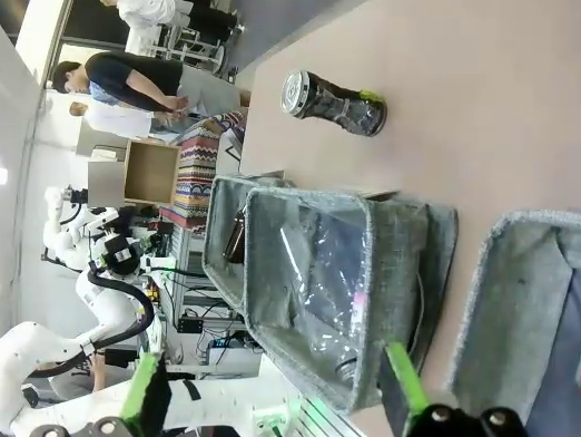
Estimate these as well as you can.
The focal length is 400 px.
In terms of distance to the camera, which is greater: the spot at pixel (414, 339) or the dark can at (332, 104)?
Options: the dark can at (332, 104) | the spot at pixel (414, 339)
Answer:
the dark can at (332, 104)
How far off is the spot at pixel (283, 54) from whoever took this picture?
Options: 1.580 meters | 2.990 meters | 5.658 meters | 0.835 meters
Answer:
0.835 meters
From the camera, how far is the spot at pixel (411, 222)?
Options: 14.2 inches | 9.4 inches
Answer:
14.2 inches
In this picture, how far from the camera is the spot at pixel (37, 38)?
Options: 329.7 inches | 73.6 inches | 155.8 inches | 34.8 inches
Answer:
155.8 inches
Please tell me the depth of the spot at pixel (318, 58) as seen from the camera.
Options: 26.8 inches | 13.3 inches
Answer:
26.8 inches
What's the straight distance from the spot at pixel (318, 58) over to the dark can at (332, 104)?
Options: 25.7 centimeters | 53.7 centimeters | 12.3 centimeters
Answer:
25.7 centimeters
